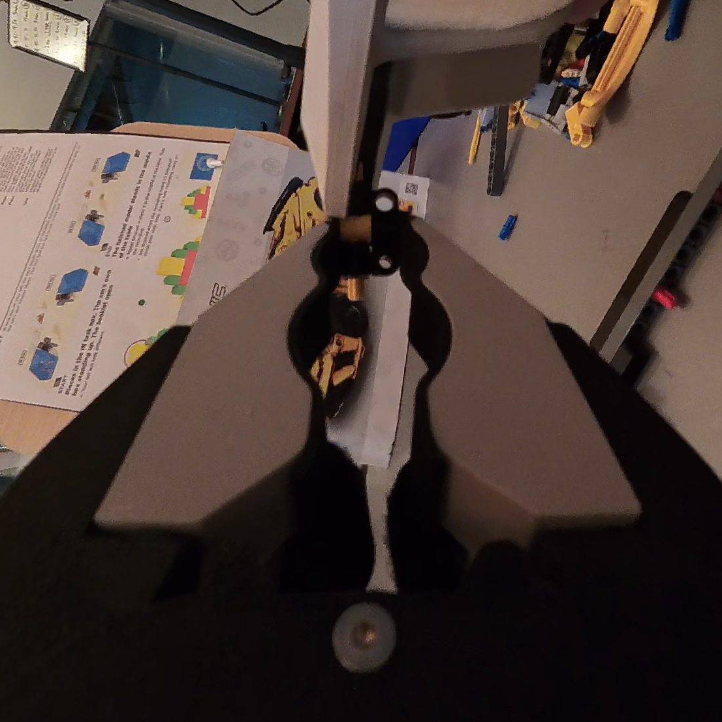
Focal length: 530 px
point [711, 203] range from camera: 168 mm
point [172, 376] range from camera: 86 mm
direct distance point [319, 446]–point [62, 76]: 4827 mm
far object point [344, 335] vs point [319, 446]: point [344, 335]
depth at point [530, 337]: 92 mm
point [62, 76] distance from viewpoint: 3737 mm
point [230, 124] range from camera: 4184 mm
